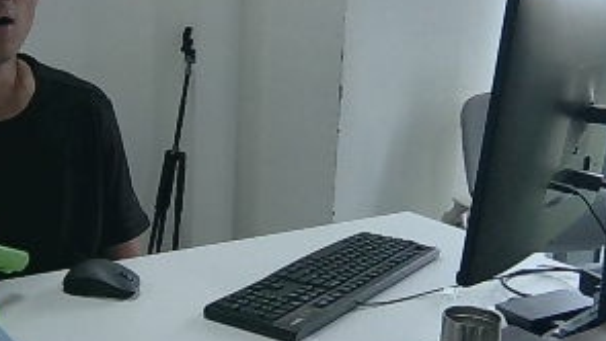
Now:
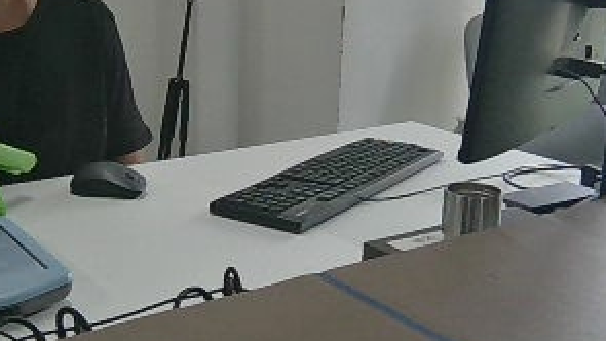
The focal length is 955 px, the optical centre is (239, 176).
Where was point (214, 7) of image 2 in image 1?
[212, 80]
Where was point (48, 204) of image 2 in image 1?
[40, 304]
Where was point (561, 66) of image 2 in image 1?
[561, 180]
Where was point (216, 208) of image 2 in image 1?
[210, 313]
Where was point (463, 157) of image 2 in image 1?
[463, 275]
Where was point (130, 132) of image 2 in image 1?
[126, 221]
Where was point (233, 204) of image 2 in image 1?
[227, 309]
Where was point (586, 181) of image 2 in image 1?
[585, 289]
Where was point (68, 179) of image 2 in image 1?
[62, 275]
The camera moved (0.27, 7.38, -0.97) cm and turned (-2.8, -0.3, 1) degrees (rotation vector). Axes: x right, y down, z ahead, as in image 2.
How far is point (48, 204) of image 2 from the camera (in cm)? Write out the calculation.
Same point in image 1: (40, 304)
Lens distortion: small
With the camera's turn undone = (40, 304) rotated by (2.8, 0.3, -1) degrees = (48, 260)
Shift in y = 260 - 204 = 56 px
Pixels from centre = 260 - 176 = 84 px
Depth = (focal length * move down - pixels from centre * move ahead) / shift = (955 * 7.38 - 84 * (-0.97)) / 56 = (7047.9 - (-81.48)) / 56 = 7129.38 / 56 = 127.3 cm
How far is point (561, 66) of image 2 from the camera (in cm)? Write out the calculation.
Same point in image 1: (561, 180)
Lens distortion: small
With the camera's turn undone = (561, 180) rotated by (2.8, 0.3, -1) degrees = (567, 128)
Shift in y = 128 - 66 = 62 px
Pixels from centre = 128 - 176 = -48 px
Depth = (focal length * move down - pixels from centre * move ahead) / shift = (955 * 7.38 - (-48) * (-0.97)) / 62 = (7047.9 - 46.56) / 62 = 7001.34 / 62 = 112.9 cm
